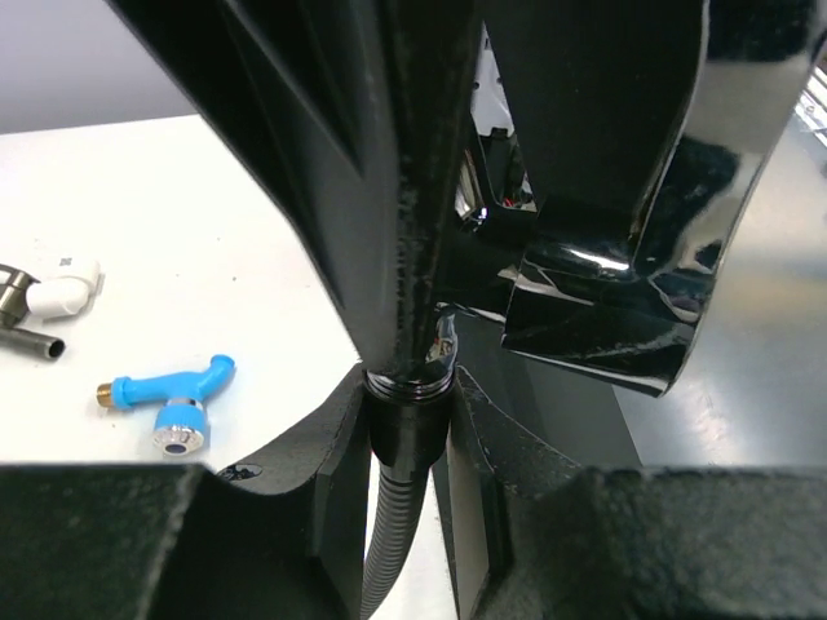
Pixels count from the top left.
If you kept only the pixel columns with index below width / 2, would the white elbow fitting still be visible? yes
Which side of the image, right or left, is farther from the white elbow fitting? right
